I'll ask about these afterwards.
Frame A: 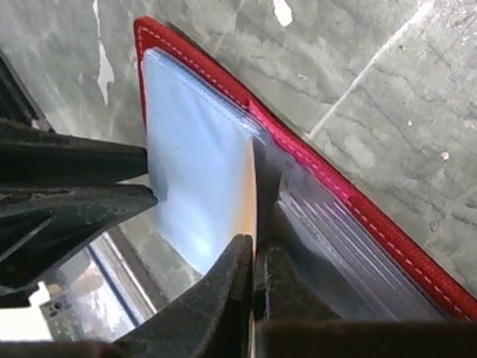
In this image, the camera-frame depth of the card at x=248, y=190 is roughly 169 millimetres.
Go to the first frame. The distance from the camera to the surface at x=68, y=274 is 638 millimetres.
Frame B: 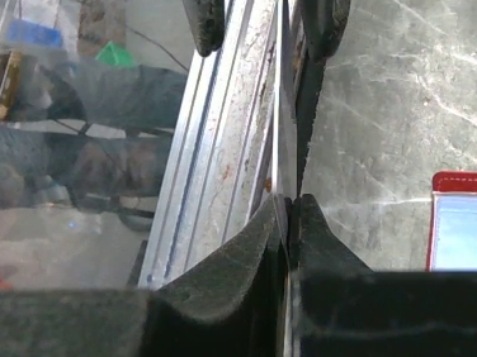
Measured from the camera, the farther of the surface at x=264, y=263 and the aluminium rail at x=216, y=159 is the aluminium rail at x=216, y=159.
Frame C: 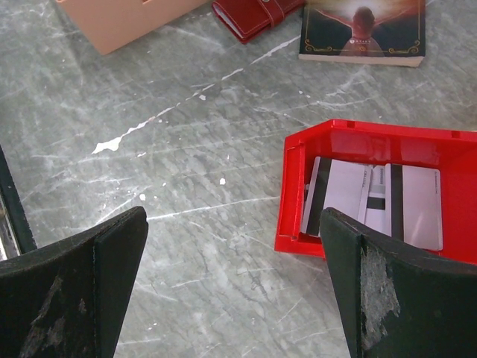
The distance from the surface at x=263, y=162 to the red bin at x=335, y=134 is 95 millimetres.
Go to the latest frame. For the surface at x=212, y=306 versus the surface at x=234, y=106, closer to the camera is the surface at x=212, y=306.
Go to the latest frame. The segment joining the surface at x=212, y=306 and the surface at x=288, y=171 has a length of 161 millimetres.
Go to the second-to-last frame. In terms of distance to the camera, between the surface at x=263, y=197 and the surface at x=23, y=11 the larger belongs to the surface at x=23, y=11.
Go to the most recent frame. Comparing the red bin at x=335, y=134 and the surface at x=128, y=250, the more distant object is the red bin at x=335, y=134.
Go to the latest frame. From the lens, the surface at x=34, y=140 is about 371 millimetres away.
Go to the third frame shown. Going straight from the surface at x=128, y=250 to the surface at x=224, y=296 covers 203 millimetres.
